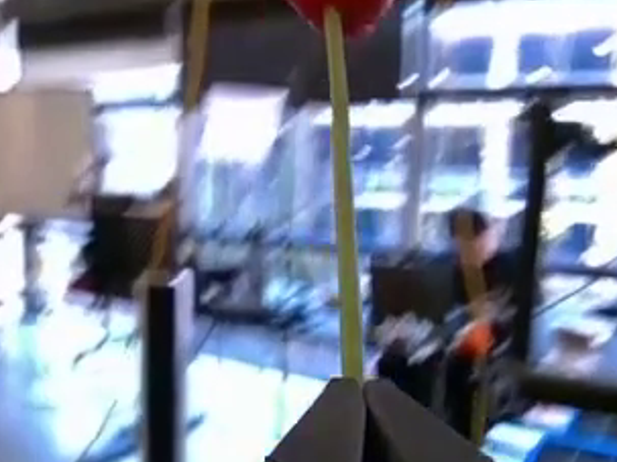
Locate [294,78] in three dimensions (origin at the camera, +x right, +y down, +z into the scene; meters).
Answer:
(-0.081, -0.844, 3.772)

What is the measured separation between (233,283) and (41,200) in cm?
214.3

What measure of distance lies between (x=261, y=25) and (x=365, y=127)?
846 millimetres

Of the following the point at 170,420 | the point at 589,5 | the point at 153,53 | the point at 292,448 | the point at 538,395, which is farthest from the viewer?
the point at 153,53

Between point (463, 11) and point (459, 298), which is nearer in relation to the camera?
point (459, 298)

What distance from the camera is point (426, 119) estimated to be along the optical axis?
3498mm

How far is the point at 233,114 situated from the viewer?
3.783 metres

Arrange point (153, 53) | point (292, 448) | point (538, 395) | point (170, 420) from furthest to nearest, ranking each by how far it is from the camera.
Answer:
point (153, 53)
point (170, 420)
point (538, 395)
point (292, 448)

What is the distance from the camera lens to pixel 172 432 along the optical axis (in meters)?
2.090

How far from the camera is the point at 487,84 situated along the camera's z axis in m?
3.385

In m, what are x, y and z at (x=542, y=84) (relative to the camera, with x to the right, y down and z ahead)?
(1.135, -0.704, 3.275)

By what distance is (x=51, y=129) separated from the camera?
4191 mm

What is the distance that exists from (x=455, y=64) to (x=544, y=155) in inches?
101.80

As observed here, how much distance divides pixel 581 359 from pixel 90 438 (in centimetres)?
251.8

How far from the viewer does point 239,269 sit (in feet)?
8.862

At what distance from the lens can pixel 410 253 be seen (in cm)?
359.3

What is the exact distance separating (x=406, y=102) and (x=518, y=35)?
2.050 feet

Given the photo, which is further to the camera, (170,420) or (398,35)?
(398,35)

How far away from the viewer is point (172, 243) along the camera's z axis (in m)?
2.266

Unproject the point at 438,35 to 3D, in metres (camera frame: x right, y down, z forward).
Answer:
(0.665, -0.991, 3.474)

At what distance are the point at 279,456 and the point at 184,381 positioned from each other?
84.55 inches

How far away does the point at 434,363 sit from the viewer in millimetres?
2052
